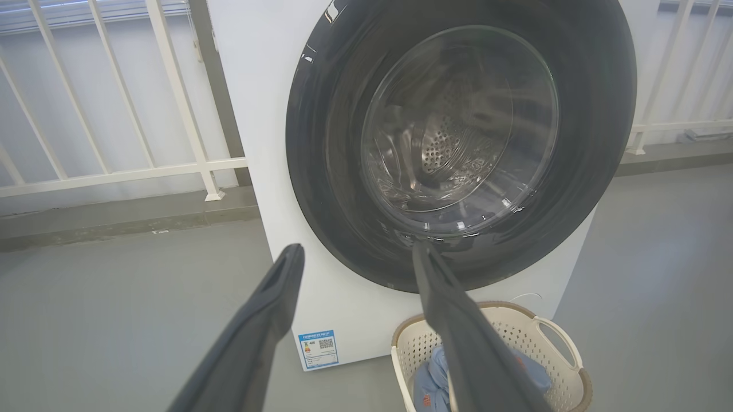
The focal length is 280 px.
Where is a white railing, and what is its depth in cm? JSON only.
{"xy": [202, 166], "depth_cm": 96.5}
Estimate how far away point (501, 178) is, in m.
0.48
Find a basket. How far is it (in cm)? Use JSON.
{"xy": [515, 322], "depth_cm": 54.5}
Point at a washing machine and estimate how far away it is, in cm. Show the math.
Pixel: (433, 112)
Edges: (254, 187), (634, 107)
Apparent size = sqrt((634 - 254)**2 + (187 - 107)**2) = 388 px
Actual size ~ 53.0 cm
Depth = focal length * actual size / apparent size = 280 * 53.0 / 388 = 38.2 cm
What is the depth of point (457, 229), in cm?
48.3
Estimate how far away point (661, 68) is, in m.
1.25
